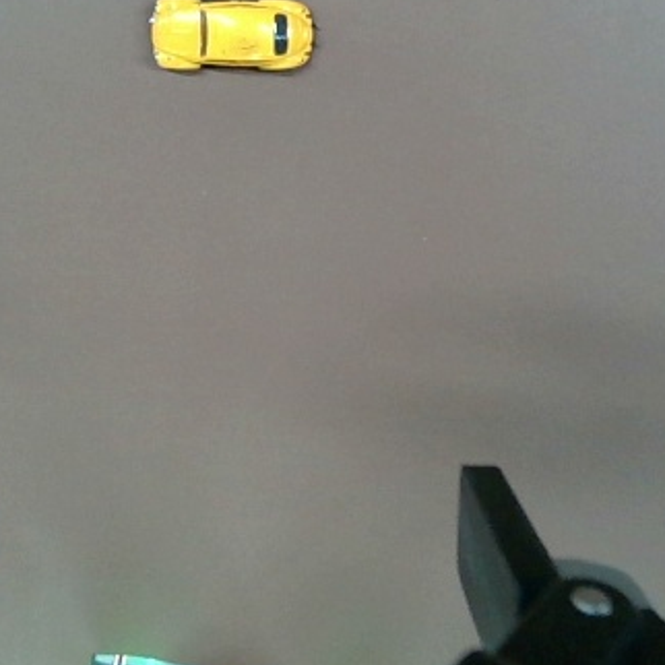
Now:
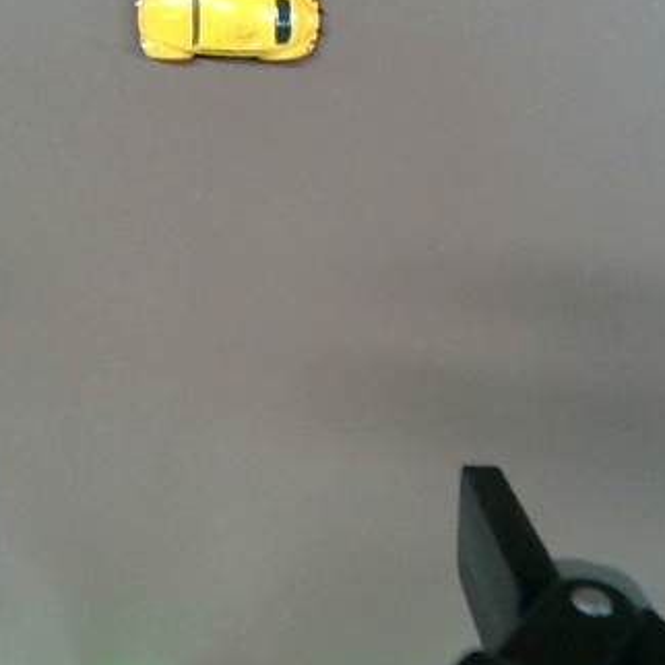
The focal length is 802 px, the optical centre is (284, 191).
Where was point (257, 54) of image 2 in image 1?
[257, 64]
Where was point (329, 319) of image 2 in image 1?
[324, 303]
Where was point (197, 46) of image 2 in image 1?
[204, 57]
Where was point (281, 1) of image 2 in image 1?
[279, 17]
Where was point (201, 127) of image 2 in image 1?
[208, 130]
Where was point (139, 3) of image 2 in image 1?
[153, 19]
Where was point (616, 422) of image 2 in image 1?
[585, 395]
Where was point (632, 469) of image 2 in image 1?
[601, 439]
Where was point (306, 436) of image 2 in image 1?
[304, 412]
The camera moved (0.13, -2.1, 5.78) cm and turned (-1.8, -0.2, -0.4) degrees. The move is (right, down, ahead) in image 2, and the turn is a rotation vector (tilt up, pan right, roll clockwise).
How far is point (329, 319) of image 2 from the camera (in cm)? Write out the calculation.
In image 1: (324, 303)
Lens distortion: small
Corrected for the turn = (324, 303) rotated by (1.8, 0.2, 0.4) degrees = (326, 278)
Disparity in y = 278 - 319 = -41 px
Pixels from centre = 278 - 191 = 87 px
Depth = (focal length × move down - pixels from centre × move ahead) / disparity = (802 × (-2.1) - 87 × 5.78) / (-41) = (-1684.2 - 502.86) / (-41) = -2187.06 / (-41) = 53.3 cm
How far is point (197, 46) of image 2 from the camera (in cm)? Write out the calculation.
In image 1: (204, 57)
Lens distortion: small
Corrected for the turn = (204, 57) rotated by (1.8, 0.2, 0.4) degrees = (207, 30)
Disparity in y = 30 - 46 = -16 px
Pixels from centre = 30 - 191 = -161 px
Depth = (focal length × move down - pixels from centre × move ahead) / disparity = (802 × (-2.1) - (-161) × 5.78) / (-16) = (-1684.2 - (-930.58)) / (-16) = -753.62 / (-16) = 47.1 cm
